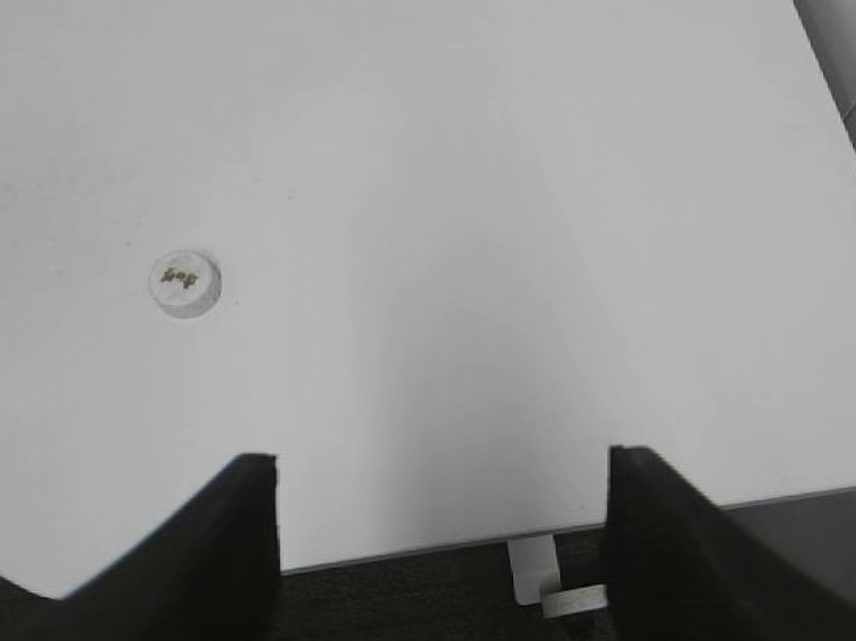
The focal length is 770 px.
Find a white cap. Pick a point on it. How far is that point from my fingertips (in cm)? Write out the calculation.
Where the fingertips would meet: pixel (447, 506), depth ≈ 12.1 cm
White cap: pixel (185, 282), depth ≈ 35.3 cm
Ahead = object depth − fingertip depth = 35.3 − 12.1 = 23.2 cm
Right of the fingertips ≈ -12.2 cm
Down from the fingertips ≈ -5.5 cm
Distance = √(ahead² + right² + down²) = √(23.2² + (-12.2)² + (-5.5)²) = 26.8 cm
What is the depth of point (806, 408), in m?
0.346
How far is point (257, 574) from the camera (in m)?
0.104
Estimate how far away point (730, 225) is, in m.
0.379
